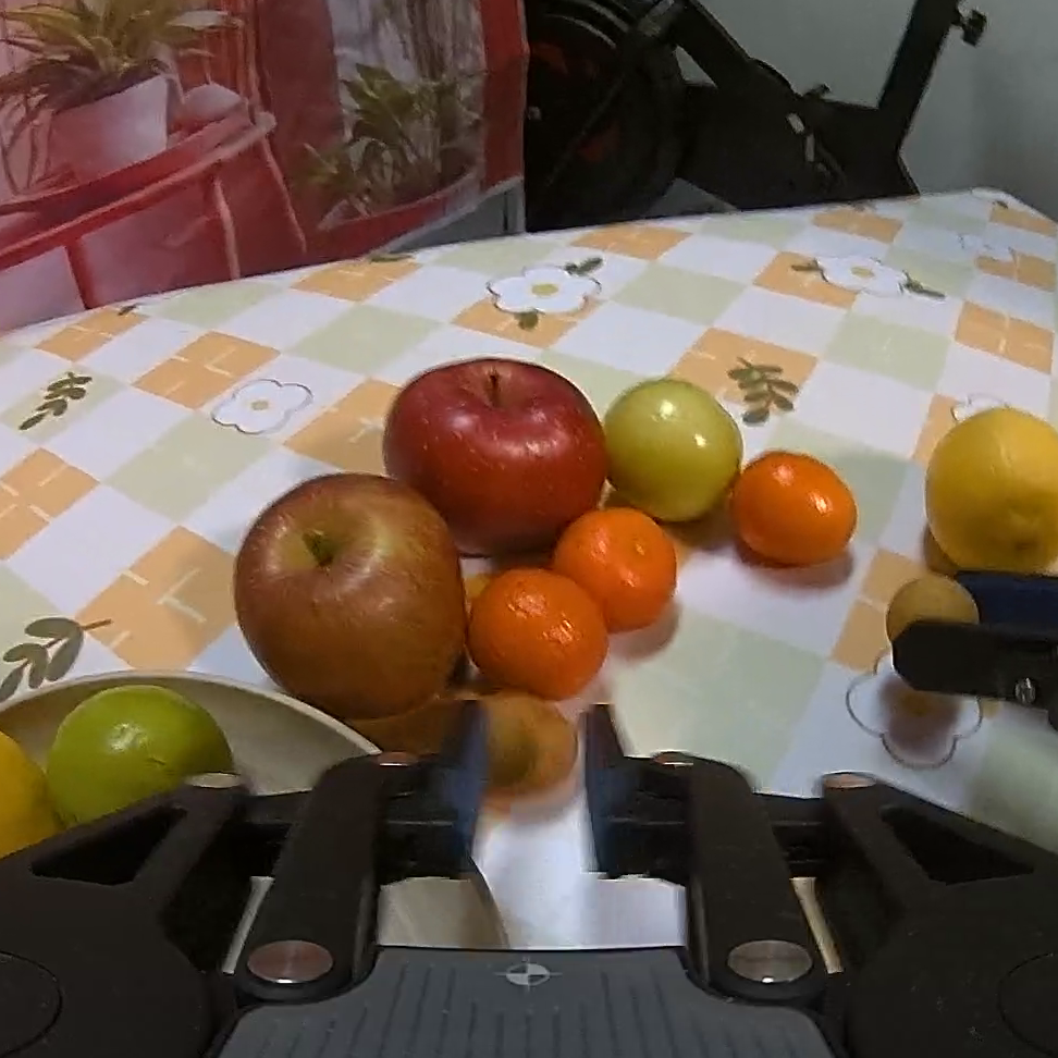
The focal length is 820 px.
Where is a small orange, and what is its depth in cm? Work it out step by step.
Pixel: (536, 631)
Edges: (471, 615), (607, 650)
Size in pixels = sqrt((607 - 471)^2 + (650 - 615)^2) = 140 px
True size: about 4.0 cm
Distance = focal length * true size / size in pixels = 820 * 4.0 / 140 = 23.4 cm
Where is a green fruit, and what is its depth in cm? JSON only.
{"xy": [131, 739], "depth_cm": 17.6}
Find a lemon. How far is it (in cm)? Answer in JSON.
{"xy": [1001, 479], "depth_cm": 23.0}
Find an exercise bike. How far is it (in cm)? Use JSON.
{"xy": [614, 115], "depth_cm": 131.1}
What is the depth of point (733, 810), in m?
0.10
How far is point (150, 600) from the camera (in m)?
0.27
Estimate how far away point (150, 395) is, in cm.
37.1
